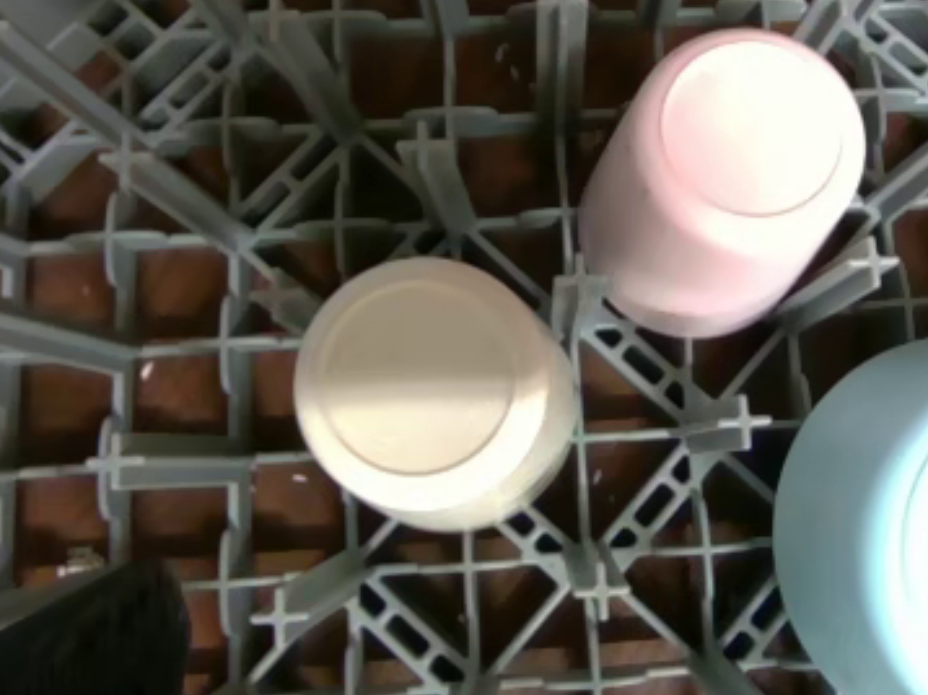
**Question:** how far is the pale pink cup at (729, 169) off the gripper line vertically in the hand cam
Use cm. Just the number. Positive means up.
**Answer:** 2.0

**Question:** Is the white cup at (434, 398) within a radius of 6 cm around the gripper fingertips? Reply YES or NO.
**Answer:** NO

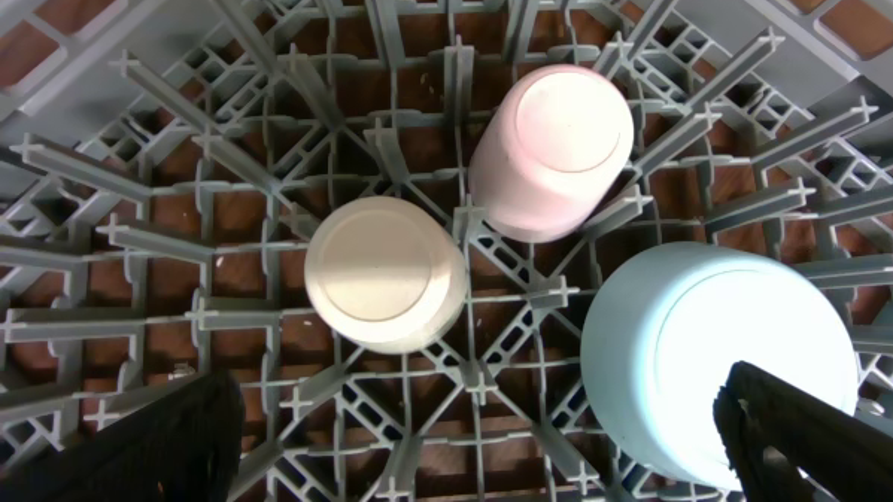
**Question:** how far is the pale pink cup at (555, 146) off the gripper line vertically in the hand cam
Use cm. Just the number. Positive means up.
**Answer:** 2.0

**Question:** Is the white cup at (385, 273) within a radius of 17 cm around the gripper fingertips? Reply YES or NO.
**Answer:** YES

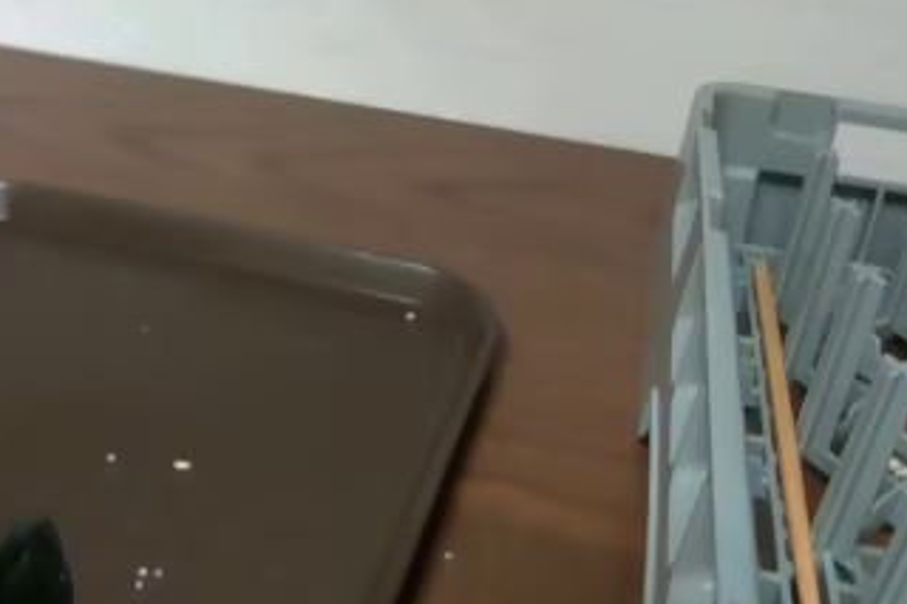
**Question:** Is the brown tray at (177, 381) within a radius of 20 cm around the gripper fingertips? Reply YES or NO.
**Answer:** NO

